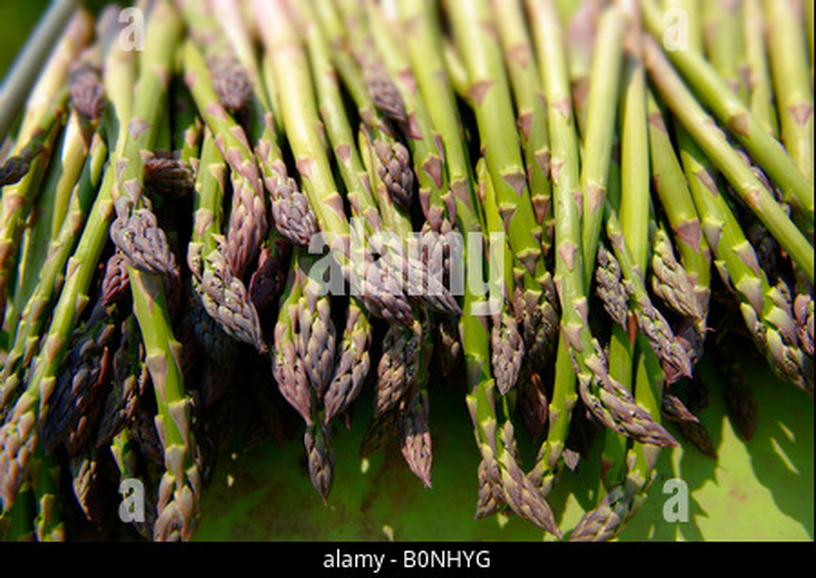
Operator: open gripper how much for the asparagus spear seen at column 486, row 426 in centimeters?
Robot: I'd estimate 1.1 centimetres.
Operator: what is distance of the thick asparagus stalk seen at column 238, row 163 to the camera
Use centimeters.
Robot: I'd say 32.0 centimetres.
